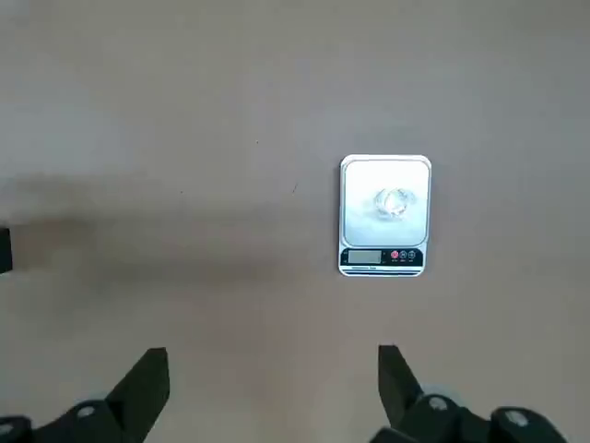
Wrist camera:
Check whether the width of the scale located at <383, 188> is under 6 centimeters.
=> no
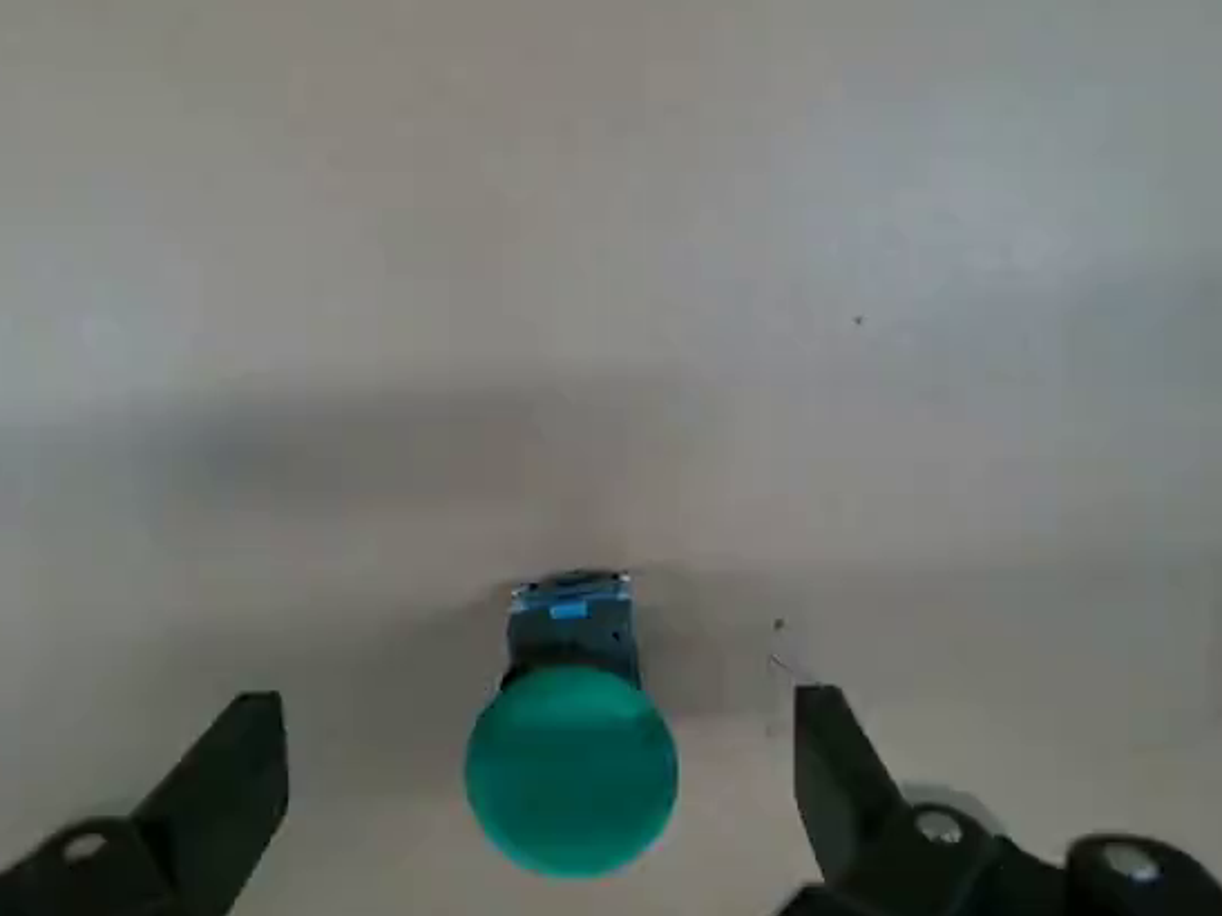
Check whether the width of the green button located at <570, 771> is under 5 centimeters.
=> yes
